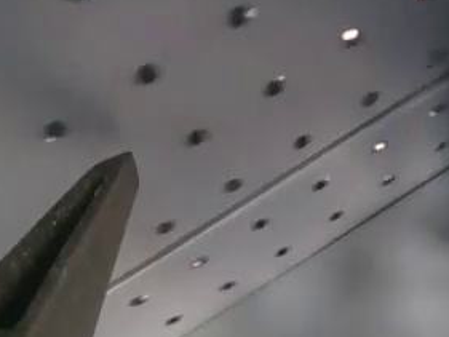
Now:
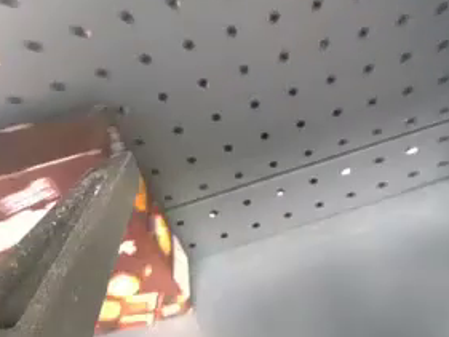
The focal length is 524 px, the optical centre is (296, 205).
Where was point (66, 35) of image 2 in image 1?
out of view
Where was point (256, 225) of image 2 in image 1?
out of view
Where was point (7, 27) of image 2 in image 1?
out of view
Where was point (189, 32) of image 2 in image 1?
out of view
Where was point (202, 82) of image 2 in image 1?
out of view
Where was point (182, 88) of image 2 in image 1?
out of view
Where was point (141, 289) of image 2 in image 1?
out of view
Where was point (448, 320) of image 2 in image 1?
out of view
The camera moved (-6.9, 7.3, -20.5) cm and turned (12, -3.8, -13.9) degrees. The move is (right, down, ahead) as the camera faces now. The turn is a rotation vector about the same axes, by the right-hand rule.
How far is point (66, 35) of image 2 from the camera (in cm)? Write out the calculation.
In image 1: out of view, so can't triangulate
Estimated depth ≈ 26.6 cm
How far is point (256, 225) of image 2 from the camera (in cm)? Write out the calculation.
In image 1: out of view, so can't triangulate
Estimated depth ≈ 38.7 cm
